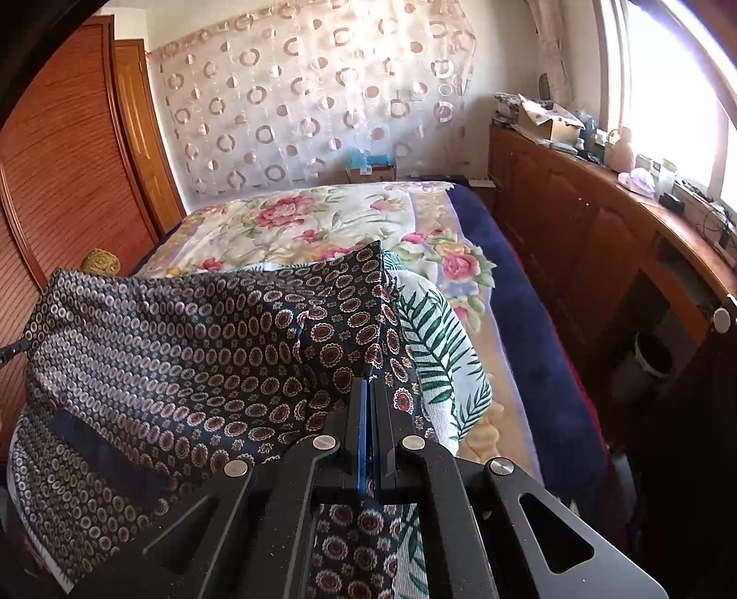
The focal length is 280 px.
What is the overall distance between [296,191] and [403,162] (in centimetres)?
83.0

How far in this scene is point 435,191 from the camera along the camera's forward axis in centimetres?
119.5

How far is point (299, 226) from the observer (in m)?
1.039

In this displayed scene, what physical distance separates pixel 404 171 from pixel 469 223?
1009 millimetres

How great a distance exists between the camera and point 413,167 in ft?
5.680

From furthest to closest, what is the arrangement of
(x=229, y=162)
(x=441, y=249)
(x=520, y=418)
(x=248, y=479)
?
(x=229, y=162) > (x=441, y=249) > (x=520, y=418) > (x=248, y=479)

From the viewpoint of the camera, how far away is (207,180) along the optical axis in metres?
1.767

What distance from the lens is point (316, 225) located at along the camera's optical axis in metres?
1.035

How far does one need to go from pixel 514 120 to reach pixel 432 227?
41.87 inches

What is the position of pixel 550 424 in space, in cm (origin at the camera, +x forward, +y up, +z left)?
(44.3, -21.4, -35.7)

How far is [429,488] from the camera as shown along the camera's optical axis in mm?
61

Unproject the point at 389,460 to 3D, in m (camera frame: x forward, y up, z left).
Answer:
(0.076, -0.042, -0.007)

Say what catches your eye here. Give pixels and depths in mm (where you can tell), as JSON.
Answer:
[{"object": "bed", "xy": [323, 217], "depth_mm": 1078}, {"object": "patterned garment", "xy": [184, 341]}]

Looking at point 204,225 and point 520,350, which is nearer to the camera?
point 520,350

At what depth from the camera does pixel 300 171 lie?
1.781 m

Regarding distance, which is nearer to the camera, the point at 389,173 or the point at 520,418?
the point at 520,418

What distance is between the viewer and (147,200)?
1.003 metres

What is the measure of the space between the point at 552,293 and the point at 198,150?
8.016 feet
